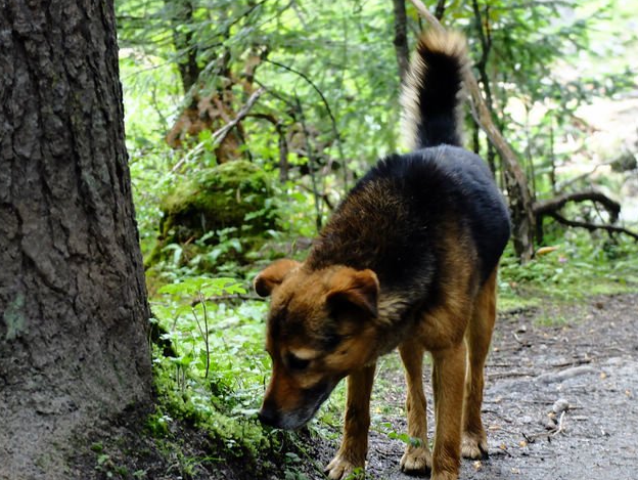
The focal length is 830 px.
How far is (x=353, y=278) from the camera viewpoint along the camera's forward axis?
11.4 ft

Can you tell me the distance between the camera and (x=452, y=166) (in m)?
4.44

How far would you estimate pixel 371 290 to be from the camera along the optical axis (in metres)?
3.43

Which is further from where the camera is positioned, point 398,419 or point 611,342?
point 611,342

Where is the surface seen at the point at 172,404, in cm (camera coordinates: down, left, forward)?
(72, 64, 364)

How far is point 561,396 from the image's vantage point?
20.0 ft

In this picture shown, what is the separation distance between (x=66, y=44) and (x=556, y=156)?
8.70 metres

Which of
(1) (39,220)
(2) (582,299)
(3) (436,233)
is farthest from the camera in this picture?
(2) (582,299)

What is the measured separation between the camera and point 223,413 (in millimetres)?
3938

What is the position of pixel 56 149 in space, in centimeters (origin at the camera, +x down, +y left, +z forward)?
(-34, 99, 319)

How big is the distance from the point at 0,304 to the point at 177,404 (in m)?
0.92

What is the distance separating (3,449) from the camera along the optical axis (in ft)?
9.88

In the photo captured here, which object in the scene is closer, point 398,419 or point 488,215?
point 488,215

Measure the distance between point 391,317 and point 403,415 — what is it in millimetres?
1999

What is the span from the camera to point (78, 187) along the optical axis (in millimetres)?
3254

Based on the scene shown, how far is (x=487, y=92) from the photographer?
32.2 ft

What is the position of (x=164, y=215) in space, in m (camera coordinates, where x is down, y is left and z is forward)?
(-0.26, 1.65, 8.94)

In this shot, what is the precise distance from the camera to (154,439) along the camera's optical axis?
11.3ft

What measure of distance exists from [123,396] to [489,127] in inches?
265

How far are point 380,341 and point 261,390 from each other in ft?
2.93

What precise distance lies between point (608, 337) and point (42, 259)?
606cm

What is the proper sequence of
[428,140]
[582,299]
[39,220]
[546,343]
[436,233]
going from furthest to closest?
[582,299]
[546,343]
[428,140]
[436,233]
[39,220]

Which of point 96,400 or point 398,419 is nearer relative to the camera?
point 96,400
